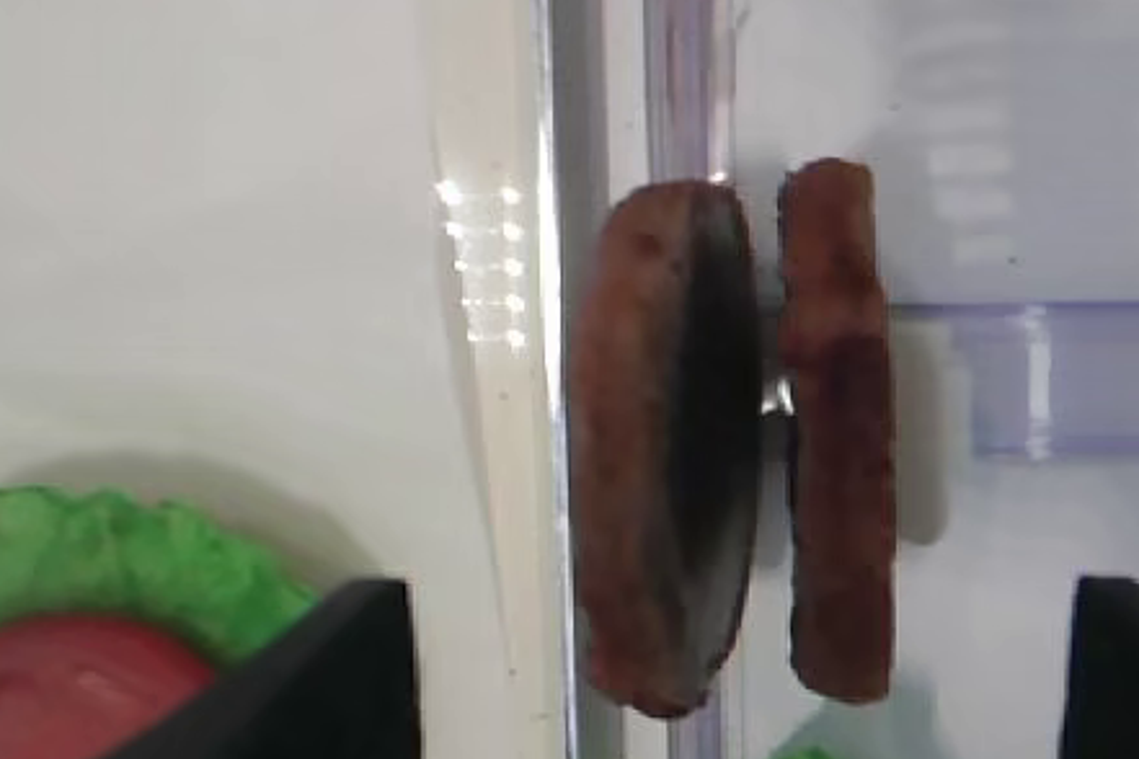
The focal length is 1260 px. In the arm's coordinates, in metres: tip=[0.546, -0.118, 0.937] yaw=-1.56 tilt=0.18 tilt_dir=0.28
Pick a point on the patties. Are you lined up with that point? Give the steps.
Patties: at (683, 445)
Spot straight below the gripper: (765, 404)
Error right in the picture ~ -0.012 m
Error up in the picture ~ 0.003 m
Picture right, in the arm's axes = (cos(yaw), sin(yaw)) = (cos(-1.56), sin(-1.56)) = (0.011, -1.000)
Picture up, in the arm's axes = (-sin(yaw), cos(yaw)) = (1.000, 0.011)
Move = error right * picture right + error up * picture up = -0.012 * (0.011, -1.000) + 0.003 * (1.000, 0.011) = (0.003, 0.012) m
New position = tip + move = (0.546, -0.118) + (0.003, 0.012) = (0.549, -0.106) m
Length of the move = sqrt(0.003**2 + 0.012**2) = 0.012 m
Lined up (within 0.02 m)? 0.012 < 0.02, so yes
